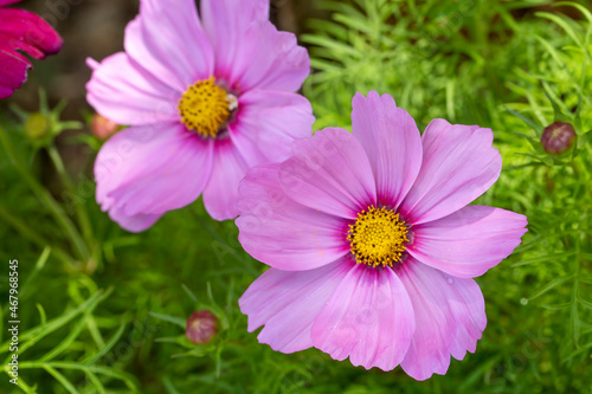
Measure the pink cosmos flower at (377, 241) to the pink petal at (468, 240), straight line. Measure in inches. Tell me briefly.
Estimated: 0.9 inches.

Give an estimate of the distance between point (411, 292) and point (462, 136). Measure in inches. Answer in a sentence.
It comes to 1.6 inches.

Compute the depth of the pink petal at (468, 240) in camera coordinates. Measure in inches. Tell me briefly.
8.2 inches, roughly.

